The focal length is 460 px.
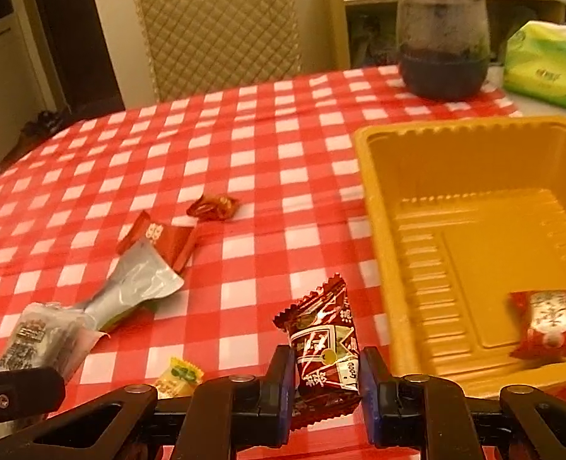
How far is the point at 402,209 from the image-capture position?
40.6cm

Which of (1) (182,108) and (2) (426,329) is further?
(1) (182,108)

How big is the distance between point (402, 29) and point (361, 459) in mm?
520

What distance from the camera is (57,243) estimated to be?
0.461 metres

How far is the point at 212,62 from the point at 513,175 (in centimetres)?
101.8

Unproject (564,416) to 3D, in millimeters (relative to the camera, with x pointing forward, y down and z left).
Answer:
(72, 35, -52)

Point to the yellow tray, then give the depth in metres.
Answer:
(549,245), 0.342 metres

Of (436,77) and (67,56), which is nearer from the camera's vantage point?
(436,77)

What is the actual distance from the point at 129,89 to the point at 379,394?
160.8 centimetres

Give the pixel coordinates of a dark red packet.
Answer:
[327,352]

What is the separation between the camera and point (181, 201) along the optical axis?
0.486m

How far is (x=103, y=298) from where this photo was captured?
1.132 feet

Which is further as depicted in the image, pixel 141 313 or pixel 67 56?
pixel 67 56

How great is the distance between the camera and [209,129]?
0.601 m

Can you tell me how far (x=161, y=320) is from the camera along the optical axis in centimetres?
35.3

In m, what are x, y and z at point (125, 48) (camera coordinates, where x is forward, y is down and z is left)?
(1.430, -0.602, 0.533)

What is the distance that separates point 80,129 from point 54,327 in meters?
0.631

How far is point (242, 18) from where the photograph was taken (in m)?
1.180

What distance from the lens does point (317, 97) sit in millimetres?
645
